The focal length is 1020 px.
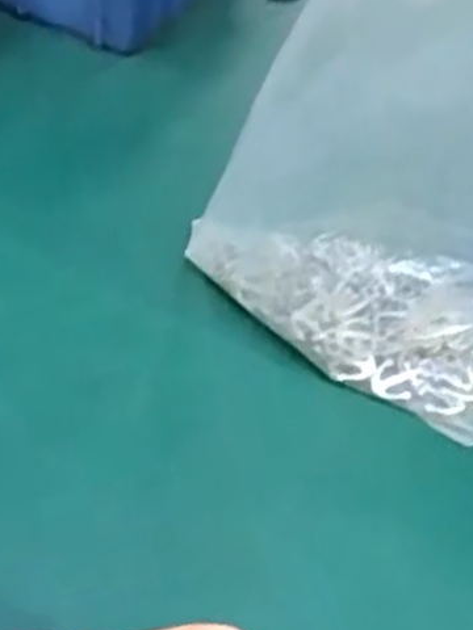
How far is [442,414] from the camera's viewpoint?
37.1 cm

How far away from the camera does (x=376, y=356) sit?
0.378 meters

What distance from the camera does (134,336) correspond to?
0.384 meters

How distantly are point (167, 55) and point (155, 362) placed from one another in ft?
0.691

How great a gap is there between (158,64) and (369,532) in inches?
11.01

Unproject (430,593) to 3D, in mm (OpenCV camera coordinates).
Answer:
(60, 87, 320)

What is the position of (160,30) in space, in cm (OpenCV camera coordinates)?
(-3.9, -14.3, 53.1)

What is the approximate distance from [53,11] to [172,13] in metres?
0.061

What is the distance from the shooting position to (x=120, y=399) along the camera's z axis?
14.30 inches

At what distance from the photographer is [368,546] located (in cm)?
33.1

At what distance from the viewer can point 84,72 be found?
19.75 inches

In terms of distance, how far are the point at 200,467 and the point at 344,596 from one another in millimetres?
65

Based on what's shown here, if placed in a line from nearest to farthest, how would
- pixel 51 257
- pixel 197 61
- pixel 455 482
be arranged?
pixel 455 482 → pixel 51 257 → pixel 197 61

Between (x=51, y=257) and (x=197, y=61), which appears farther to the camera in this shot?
(x=197, y=61)

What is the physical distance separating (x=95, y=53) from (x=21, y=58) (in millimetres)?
36

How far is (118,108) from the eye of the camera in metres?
0.486

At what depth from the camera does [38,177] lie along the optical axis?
1.447ft

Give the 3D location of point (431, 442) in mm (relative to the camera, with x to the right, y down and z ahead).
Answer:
(68, 45, 364)

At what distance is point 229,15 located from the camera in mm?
554

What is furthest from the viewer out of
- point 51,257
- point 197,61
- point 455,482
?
point 197,61

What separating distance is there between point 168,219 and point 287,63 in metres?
0.110

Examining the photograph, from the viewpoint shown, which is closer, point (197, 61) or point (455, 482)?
point (455, 482)
